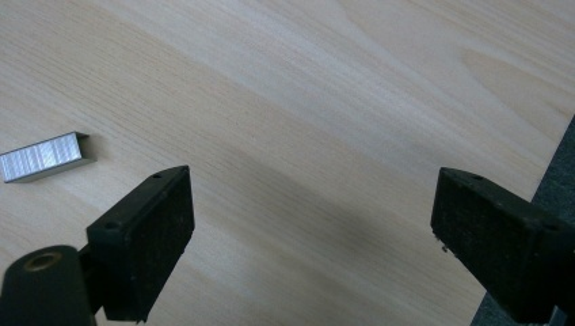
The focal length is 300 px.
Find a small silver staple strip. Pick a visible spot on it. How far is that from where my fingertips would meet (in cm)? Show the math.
Where the fingertips would meet: at (310, 180), depth ≈ 11.2 cm
Small silver staple strip: at (45, 159), depth ≈ 12.2 cm
Ahead = object depth − fingertip depth = 12.2 − 11.2 = 1.0 cm
Right of the fingertips ≈ -11.0 cm
Down from the fingertips ≈ -0.8 cm
Total distance = √(ahead² + right² + down²) = √(1.0² + (-11.0)² + (-0.8)²) = 11.1 cm
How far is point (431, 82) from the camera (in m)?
0.13
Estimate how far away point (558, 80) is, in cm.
13.2
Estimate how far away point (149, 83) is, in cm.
13.5
